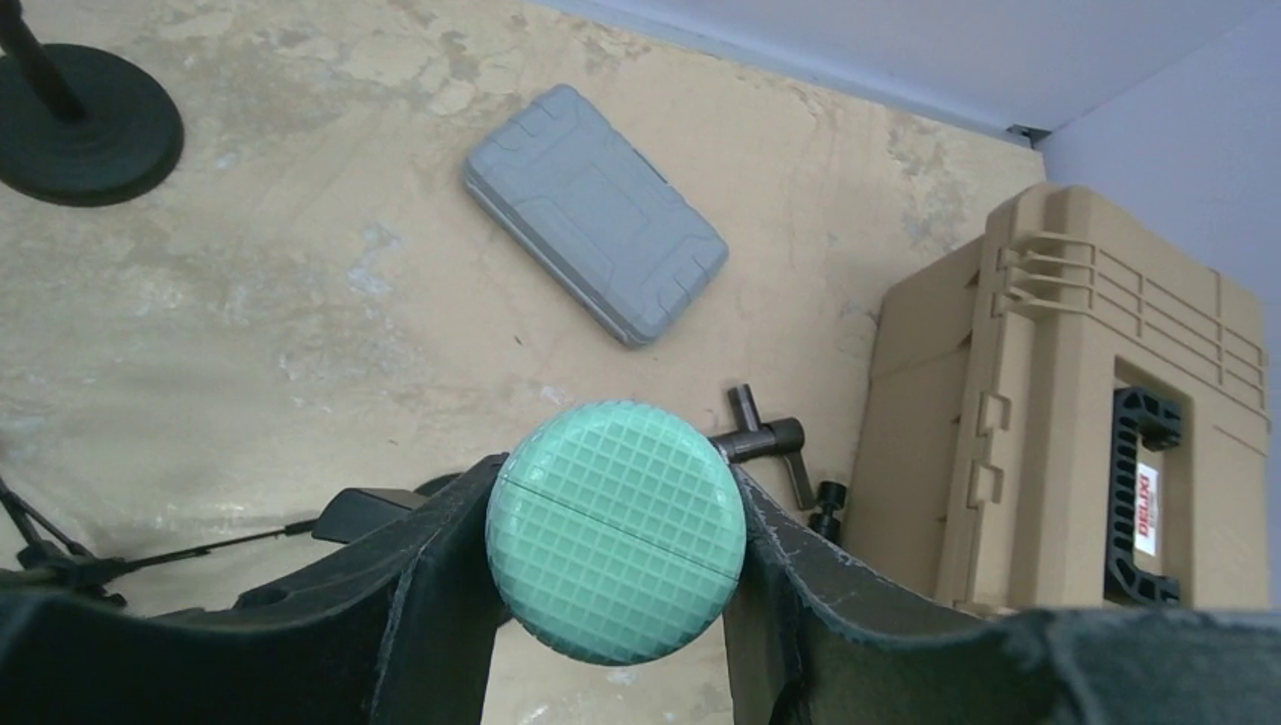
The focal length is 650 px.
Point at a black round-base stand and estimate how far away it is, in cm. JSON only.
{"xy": [91, 121], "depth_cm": 40.8}
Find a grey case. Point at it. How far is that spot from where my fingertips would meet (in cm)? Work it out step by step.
Where the fingertips would meet: at (615, 475), depth ≈ 14.8 cm
Grey case: at (585, 203), depth ≈ 49.4 cm
Forward = object depth - fingertip depth = 49.4 - 14.8 = 34.6 cm
Right of the fingertips ≈ -4.2 cm
Down from the fingertips ≈ -15.0 cm
Total distance = √(forward² + right² + down²) = √(34.6² + (-4.2)² + (-15.0)²) = 37.9 cm
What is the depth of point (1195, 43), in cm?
67.0
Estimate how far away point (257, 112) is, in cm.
46.4
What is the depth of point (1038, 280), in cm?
43.5
